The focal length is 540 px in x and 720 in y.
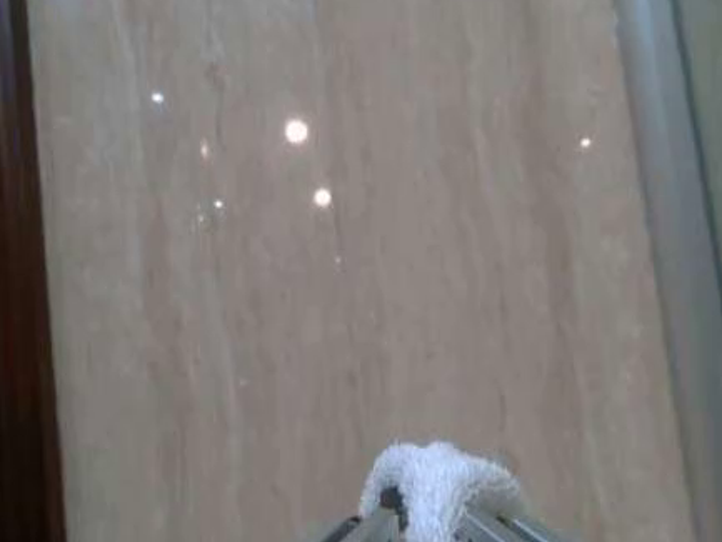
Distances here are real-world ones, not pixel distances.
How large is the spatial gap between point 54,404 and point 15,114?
0.174 m

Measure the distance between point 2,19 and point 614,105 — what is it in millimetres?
492

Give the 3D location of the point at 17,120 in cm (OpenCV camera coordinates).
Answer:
(-26.8, -8.7, 44.7)

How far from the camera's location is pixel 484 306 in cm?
42.1

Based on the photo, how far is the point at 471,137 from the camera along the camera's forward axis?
44.0 centimetres

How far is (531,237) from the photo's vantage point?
0.426m

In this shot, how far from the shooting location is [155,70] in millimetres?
466

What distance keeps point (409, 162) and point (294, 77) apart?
0.108 m

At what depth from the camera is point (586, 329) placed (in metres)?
0.414

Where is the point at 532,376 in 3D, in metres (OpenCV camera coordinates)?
(0.133, 0.061, 0.412)

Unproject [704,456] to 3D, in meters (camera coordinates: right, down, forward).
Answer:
(0.259, 0.104, 0.388)

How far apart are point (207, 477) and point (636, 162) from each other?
15.16 inches

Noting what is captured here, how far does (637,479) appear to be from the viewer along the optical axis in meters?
0.396

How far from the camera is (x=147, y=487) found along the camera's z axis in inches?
16.52

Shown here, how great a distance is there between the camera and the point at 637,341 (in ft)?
1.346

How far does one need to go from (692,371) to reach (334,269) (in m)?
0.282

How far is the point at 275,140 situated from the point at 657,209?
30.7cm

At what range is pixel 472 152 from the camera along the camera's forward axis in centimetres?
43.8
